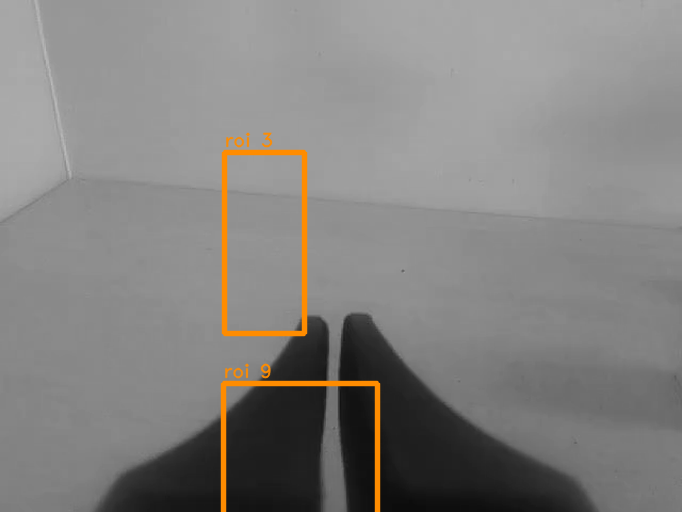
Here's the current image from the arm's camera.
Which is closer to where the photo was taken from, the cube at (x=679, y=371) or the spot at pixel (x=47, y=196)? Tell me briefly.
That would be the cube at (x=679, y=371).
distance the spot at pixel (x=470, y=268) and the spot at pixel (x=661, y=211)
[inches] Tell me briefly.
About 11.0in.
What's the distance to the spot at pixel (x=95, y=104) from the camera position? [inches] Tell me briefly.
That's 25.8in.
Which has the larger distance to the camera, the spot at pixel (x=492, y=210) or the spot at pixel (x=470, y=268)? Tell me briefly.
That would be the spot at pixel (x=492, y=210).
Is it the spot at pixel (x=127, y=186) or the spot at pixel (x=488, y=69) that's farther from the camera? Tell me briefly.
The spot at pixel (x=127, y=186) is the farther one.
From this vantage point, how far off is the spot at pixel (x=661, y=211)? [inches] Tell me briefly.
It's roughly 25.4in from the lens.
